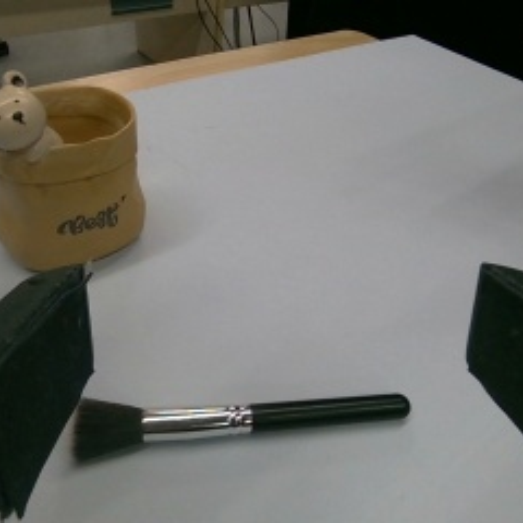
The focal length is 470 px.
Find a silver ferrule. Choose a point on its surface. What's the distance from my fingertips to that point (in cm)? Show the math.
Where the fingertips would meet: at (272, 293), depth ≈ 11.4 cm
Silver ferrule: at (168, 423), depth ≈ 19.8 cm
Forward = object depth − fingertip depth = 19.8 − 11.4 = 8.4 cm
Right of the fingertips ≈ -3.6 cm
Down from the fingertips ≈ 6.0 cm
Straight-line distance = √(forward² + right² + down²) = √(8.4² + (-3.6)² + 6.0²) = 10.9 cm
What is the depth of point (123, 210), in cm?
26.0
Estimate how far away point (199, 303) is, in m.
0.259
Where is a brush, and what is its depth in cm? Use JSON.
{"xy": [114, 426], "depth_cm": 19.1}
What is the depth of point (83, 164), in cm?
22.9
